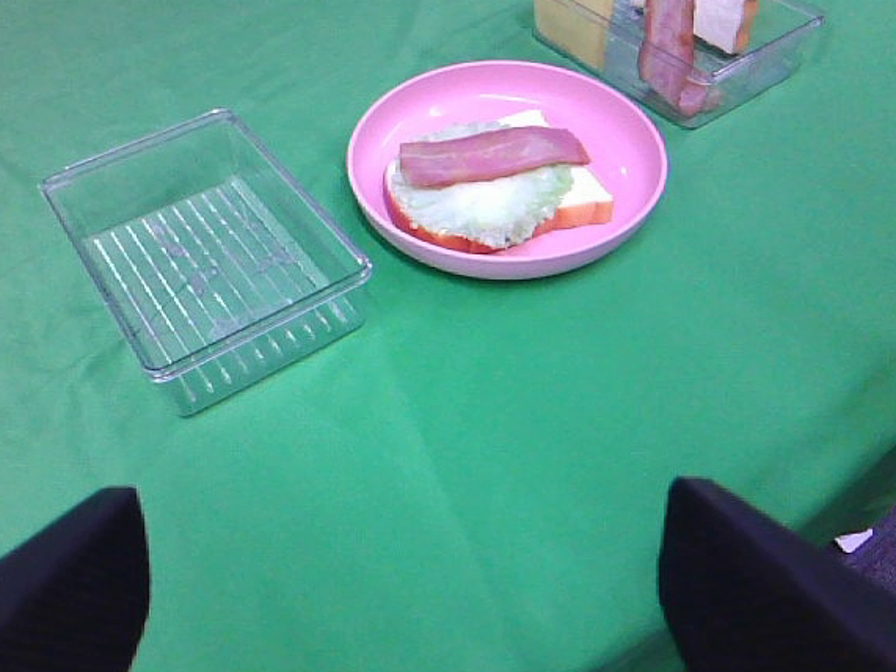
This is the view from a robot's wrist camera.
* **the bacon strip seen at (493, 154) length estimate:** 12.4 centimeters.
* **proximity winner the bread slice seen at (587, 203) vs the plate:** The bread slice.
